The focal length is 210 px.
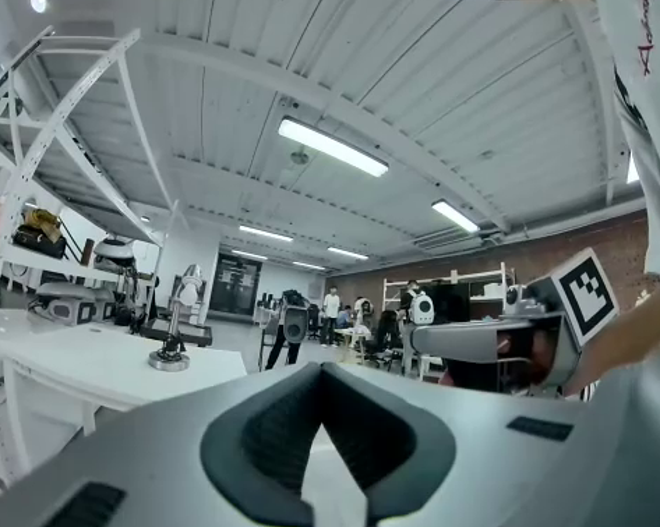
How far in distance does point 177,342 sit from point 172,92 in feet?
8.018

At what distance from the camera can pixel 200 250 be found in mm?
4973

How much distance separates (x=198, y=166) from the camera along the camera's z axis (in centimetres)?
266.4

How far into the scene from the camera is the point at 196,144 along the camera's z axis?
226.4cm

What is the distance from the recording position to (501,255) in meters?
3.592

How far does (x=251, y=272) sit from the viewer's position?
5506 millimetres

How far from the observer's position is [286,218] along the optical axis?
4.448 metres

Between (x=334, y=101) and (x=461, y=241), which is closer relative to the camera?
(x=334, y=101)

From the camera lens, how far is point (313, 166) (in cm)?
269.1

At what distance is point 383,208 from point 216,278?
4.491 m

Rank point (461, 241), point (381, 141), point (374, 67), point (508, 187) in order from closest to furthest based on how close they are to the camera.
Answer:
point (374, 67) < point (381, 141) < point (508, 187) < point (461, 241)

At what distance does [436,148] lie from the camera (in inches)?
82.19

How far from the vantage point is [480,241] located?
374.7 centimetres

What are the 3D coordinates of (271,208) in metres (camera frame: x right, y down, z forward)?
(-1.170, -1.108, 4.037)

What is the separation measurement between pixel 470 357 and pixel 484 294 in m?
4.248

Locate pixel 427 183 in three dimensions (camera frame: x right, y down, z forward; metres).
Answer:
(1.398, -1.127, 2.754)

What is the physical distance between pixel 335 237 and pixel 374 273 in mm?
1416

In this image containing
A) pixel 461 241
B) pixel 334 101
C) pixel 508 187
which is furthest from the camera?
pixel 461 241

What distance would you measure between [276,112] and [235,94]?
458 millimetres

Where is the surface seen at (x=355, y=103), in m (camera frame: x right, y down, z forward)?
(0.256, -1.497, 1.685)

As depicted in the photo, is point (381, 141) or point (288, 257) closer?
point (381, 141)

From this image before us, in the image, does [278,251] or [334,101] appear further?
[278,251]

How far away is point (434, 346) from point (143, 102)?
2820mm
